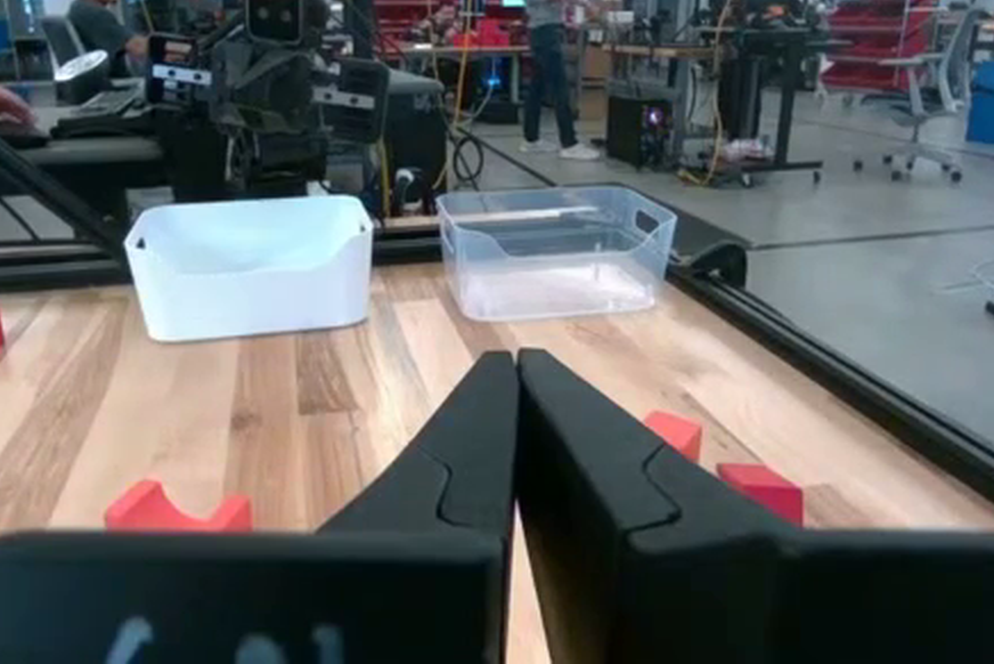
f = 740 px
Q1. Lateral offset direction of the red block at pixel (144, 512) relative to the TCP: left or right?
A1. Left

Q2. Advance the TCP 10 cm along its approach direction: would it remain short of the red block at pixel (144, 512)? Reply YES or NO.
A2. YES

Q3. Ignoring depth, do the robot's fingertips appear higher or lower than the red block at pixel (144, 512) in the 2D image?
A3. Higher

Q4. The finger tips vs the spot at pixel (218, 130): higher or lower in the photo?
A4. Lower

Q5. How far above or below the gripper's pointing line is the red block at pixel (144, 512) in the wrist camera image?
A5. Down 17.7 cm

